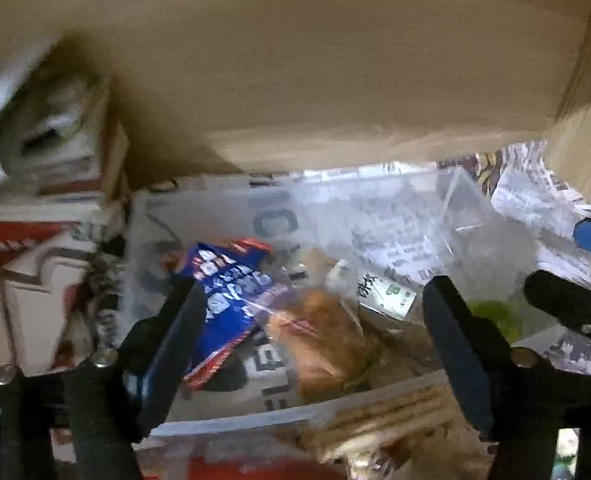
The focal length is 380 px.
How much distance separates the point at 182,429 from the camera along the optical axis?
15.0 cm

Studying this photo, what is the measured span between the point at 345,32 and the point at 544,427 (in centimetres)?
30.5

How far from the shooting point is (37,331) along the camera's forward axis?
0.687 ft

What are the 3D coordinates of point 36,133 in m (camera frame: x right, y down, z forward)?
(-0.158, -0.057, 0.180)

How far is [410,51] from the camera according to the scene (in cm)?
29.9

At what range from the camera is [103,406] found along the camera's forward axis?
0.216 feet

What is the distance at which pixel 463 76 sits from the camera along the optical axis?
1.079 feet

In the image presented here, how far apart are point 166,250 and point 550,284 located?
0.27 meters

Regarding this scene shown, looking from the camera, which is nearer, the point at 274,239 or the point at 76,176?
the point at 76,176

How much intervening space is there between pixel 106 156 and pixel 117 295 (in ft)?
0.34

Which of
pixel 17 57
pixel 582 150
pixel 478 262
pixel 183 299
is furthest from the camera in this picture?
pixel 582 150

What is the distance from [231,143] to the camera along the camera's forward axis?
334 millimetres

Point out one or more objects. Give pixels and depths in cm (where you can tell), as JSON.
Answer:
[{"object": "small labelled bottle", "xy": [386, 291], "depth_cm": 24.6}, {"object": "blue snack packet", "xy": [224, 297], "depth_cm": 22.5}, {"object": "cracker pack", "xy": [383, 414], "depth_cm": 16.4}, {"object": "clear plastic bin", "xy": [218, 206]}, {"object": "green jelly cup", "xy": [496, 316]}]

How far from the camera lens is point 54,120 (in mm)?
182

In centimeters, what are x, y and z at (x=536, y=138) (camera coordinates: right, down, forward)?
(32.2, -12.6, 41.4)

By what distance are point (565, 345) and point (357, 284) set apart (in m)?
0.19

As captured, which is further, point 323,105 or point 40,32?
point 323,105

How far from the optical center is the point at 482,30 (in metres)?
0.29
